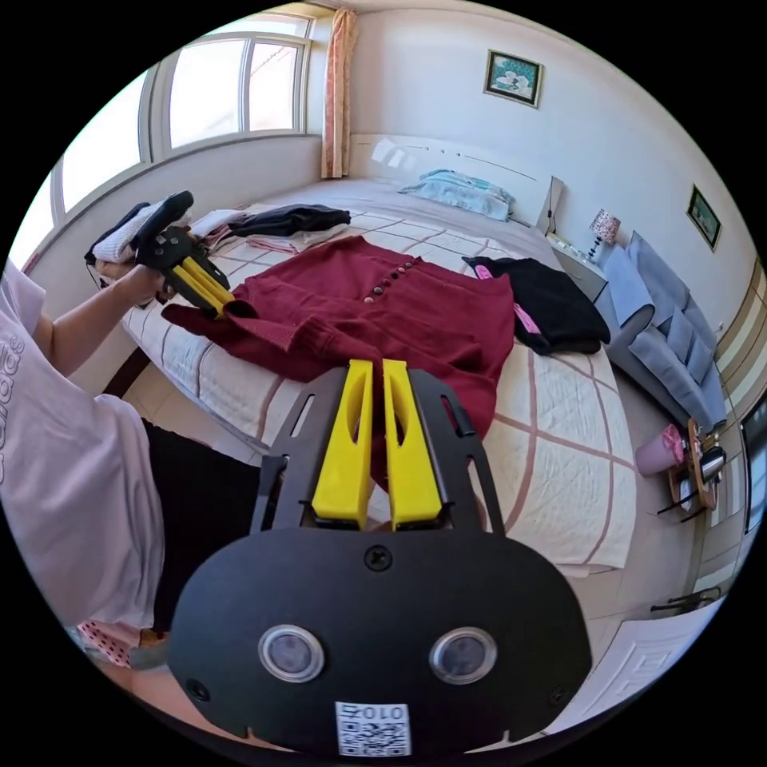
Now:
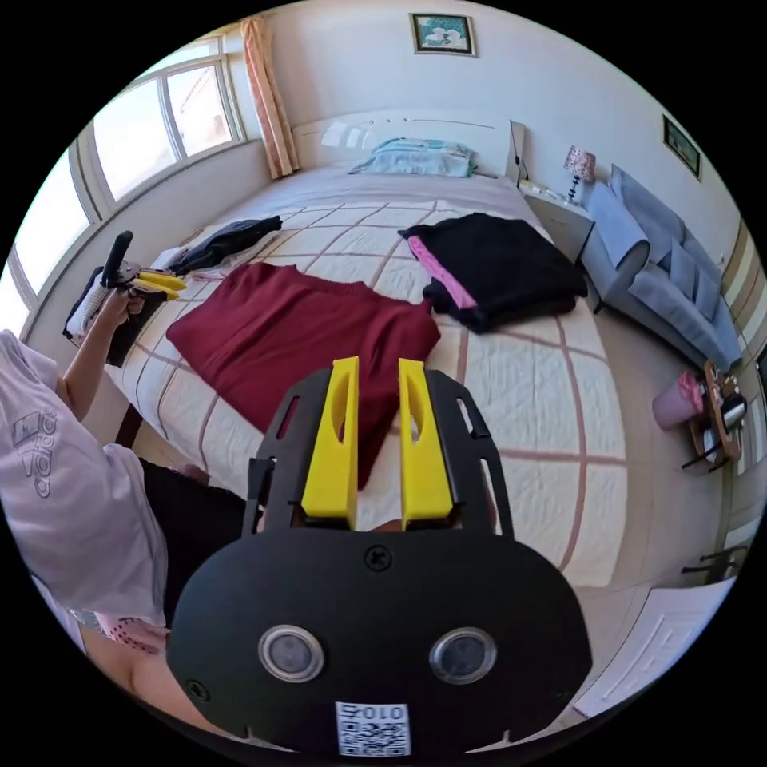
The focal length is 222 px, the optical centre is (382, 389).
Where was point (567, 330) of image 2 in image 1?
[594, 366]
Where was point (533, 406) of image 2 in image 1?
[579, 414]
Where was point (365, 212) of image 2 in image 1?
[427, 232]
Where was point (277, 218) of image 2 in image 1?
[347, 213]
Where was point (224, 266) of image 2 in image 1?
[295, 239]
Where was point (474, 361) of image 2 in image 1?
[540, 375]
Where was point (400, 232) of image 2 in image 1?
[465, 259]
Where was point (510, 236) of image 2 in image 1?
[556, 284]
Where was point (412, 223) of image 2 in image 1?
[473, 253]
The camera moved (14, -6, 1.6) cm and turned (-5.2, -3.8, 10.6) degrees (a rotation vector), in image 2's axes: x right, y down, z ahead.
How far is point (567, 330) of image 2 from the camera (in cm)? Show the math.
Same point in image 1: (594, 366)
Lens distortion: too large to triangulate
Estimated depth ≈ 27.4 cm
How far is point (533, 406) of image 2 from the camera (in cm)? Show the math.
Same point in image 1: (579, 414)
Lens distortion: too large to triangulate
Estimated depth ≈ 22.1 cm
